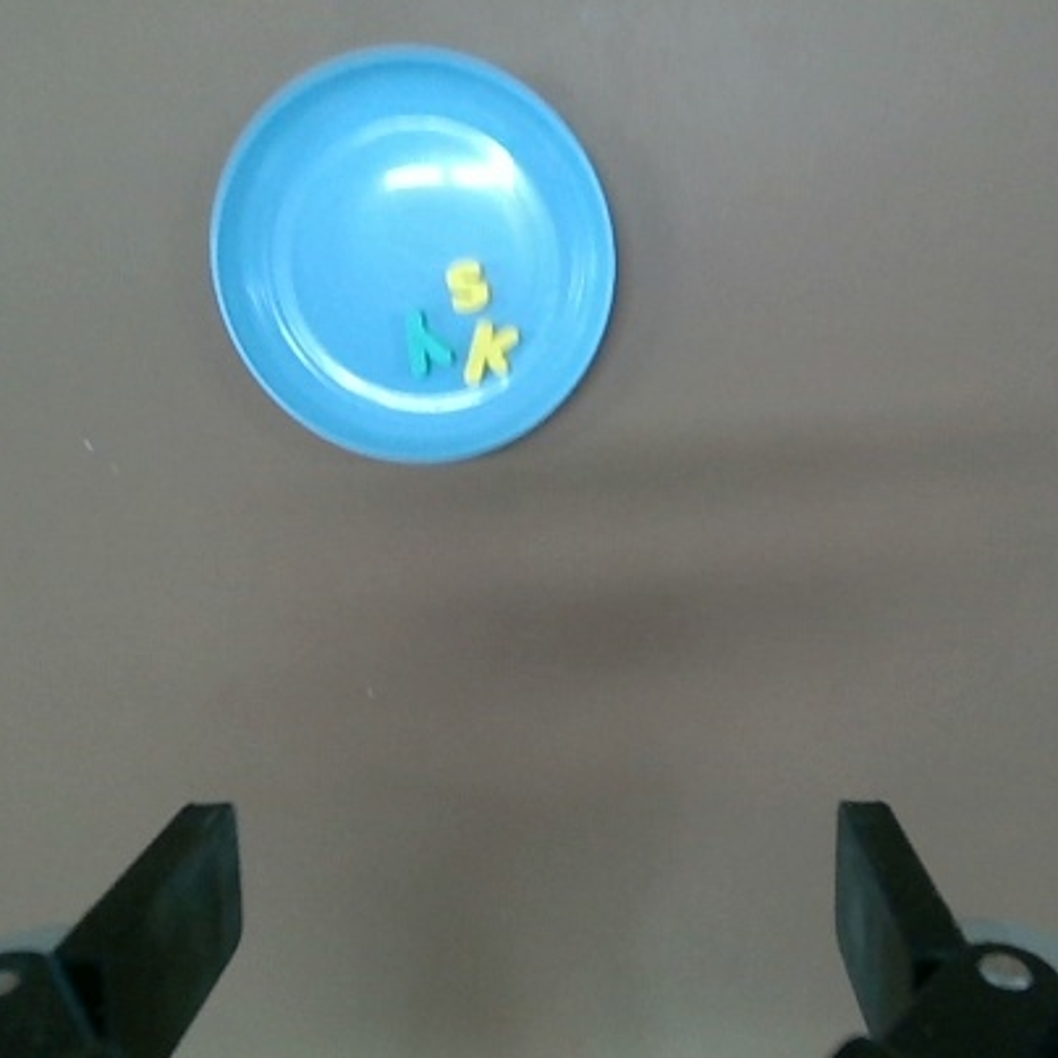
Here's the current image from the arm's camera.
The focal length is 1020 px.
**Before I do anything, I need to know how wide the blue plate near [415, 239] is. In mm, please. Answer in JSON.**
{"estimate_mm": 197}

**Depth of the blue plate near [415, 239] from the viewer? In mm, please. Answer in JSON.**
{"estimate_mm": 508}

